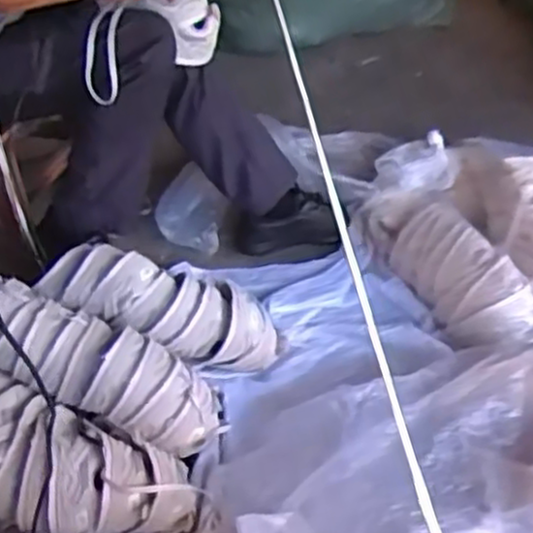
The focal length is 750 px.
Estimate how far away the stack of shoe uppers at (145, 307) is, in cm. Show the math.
Endpoints: (49, 268), (279, 346)
Real span ≈ 38.3 cm
Span in pixels = √((279 - 49)² + (346 - 268)²) = 243 px
Depth = focal length · real span / span in pixels = 750 · 38.3 / 243 = 118.2 cm
